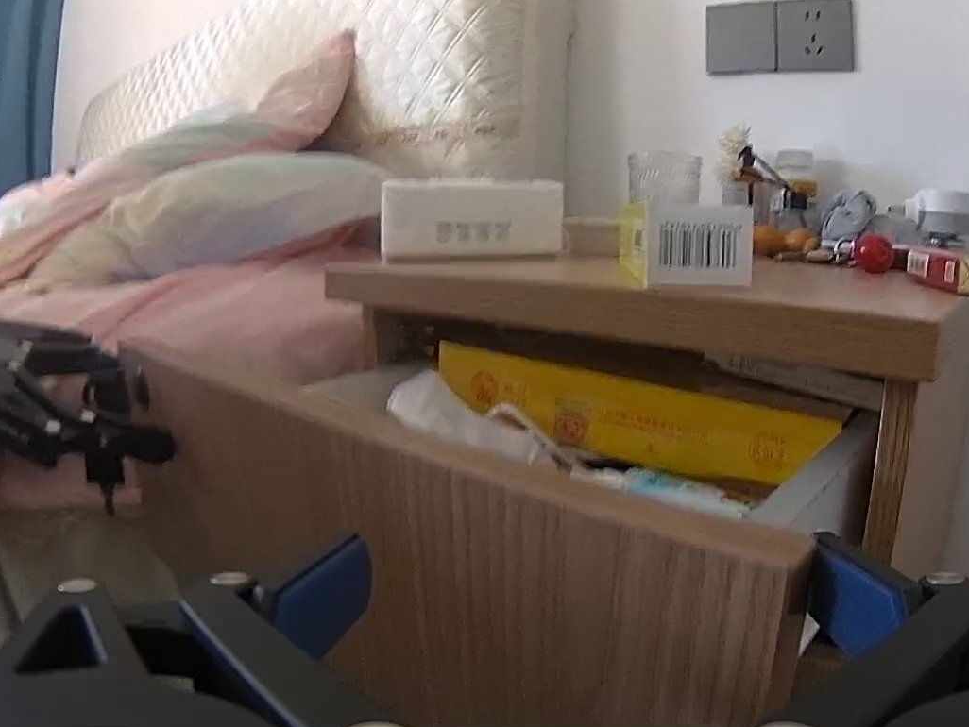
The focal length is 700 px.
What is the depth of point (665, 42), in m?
0.766
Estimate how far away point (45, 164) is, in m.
2.266
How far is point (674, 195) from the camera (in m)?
0.681
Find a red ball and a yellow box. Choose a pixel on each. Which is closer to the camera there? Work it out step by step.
Red ball: at (872, 254), depth ≈ 47.4 cm
Yellow box: at (615, 415), depth ≈ 41.4 cm
Depths: 41.4 < 47.4
Closer to the camera: yellow box
